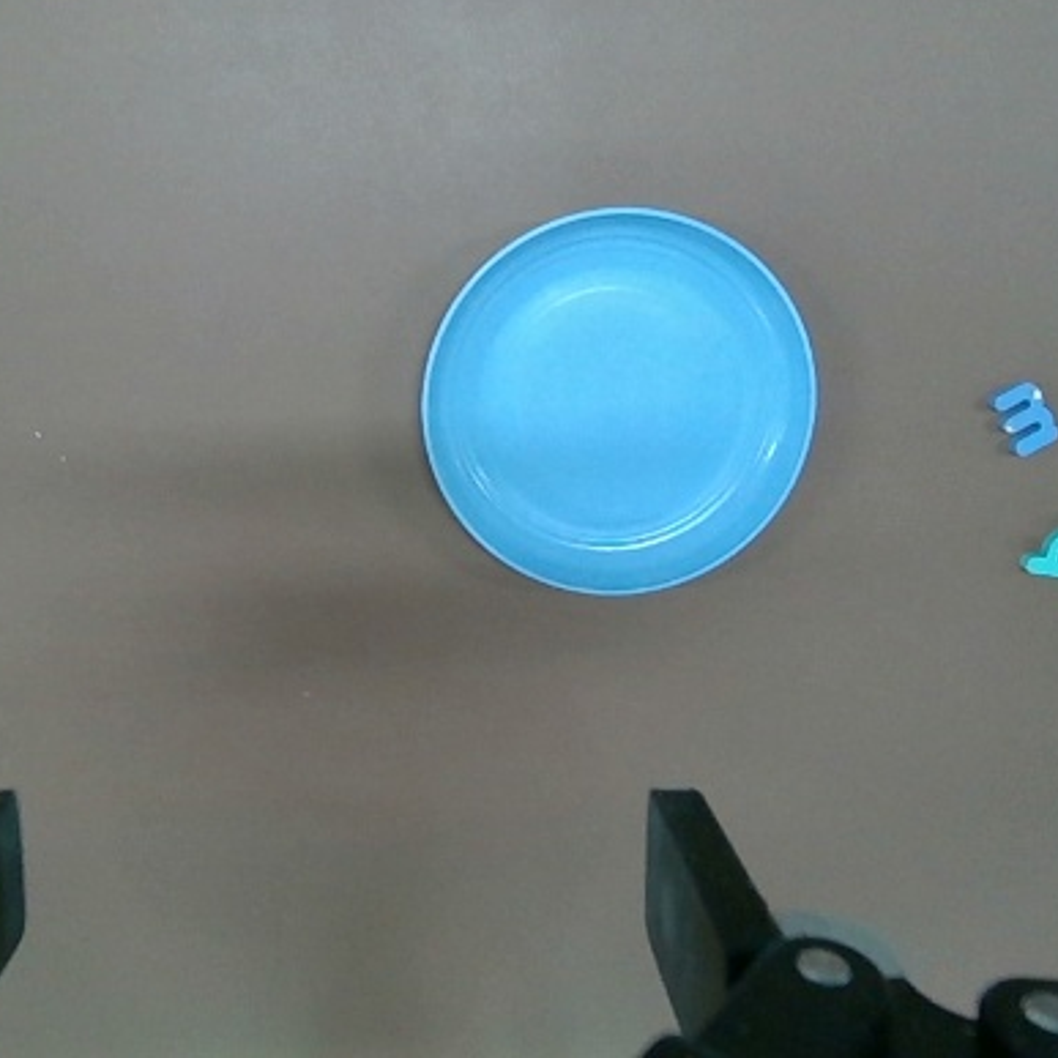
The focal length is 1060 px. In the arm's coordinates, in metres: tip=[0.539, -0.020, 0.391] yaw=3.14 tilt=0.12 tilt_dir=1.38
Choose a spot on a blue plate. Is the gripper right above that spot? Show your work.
Blue plate: at (619, 395)
Going straight down, the gripper lands at: (401, 378)
Offset right in the picture ≈ 0.112 m
Offset up in the picture ≈ -0.010 m
Picture right, in the arm's axes = (cos(yaw), sin(yaw)) = (cos(3.14), sin(3.14)) = (-1.000, 0.002)
Picture up, in the arm's axes = (-sin(yaw), cos(yaw)) = (-0.002, -1.000)
Move = offset right · picture right + offset up · picture up = 0.112 · (-1.000, 0.002) + (-0.010) · (-0.002, -1.000) = (-0.112, 0.010) m
New position = tip + move = (0.539, -0.020) + (-0.112, 0.010) = (0.427, -0.010) m
Distance to move = √((-0.112)² + 0.010²) = 0.112 m
Lined up (within 0.02 m)? 0.112 ≥ 0.02, so no
